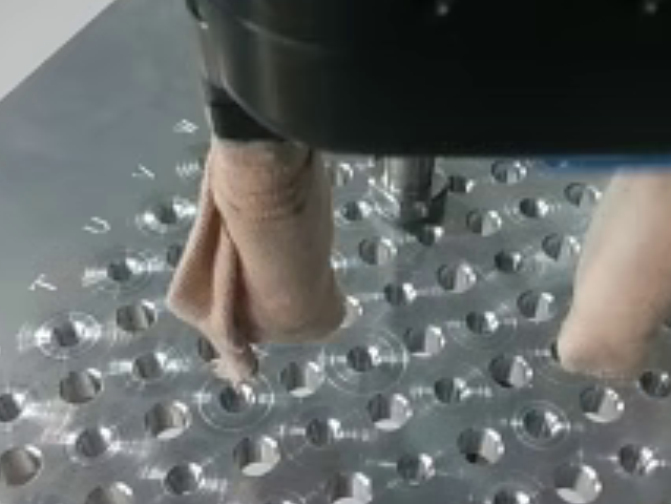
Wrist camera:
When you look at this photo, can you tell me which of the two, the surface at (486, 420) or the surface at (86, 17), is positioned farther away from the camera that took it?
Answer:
the surface at (86, 17)
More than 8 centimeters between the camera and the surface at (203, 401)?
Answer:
yep
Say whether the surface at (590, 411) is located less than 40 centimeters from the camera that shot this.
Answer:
yep
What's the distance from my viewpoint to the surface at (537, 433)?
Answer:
about 19.5 centimeters
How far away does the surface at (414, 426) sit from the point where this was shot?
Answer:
about 19.6 centimeters
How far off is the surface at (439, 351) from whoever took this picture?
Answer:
about 20.9 centimeters
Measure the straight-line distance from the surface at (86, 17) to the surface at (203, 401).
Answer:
about 14.4 centimeters
